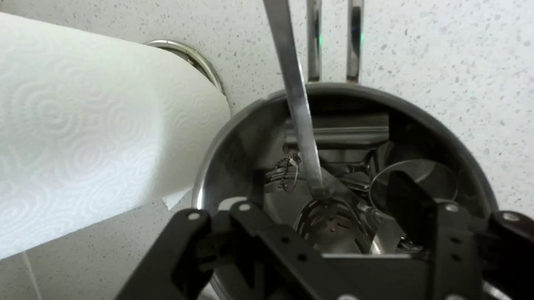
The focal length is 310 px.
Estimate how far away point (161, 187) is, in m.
0.237
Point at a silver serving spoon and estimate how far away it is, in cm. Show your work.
Location: (299, 104)
Edge pixels: (287, 99), (306, 94)
Apparent span = √((306 − 287)² + (99 − 94)²) = 20 px
Real span ≈ 1.0 cm
Distance from the camera = focal length × real span ÷ apparent span = 310 × 1.0 ÷ 20 = 15.5 cm
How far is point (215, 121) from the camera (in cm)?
26.3
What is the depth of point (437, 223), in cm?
10.8
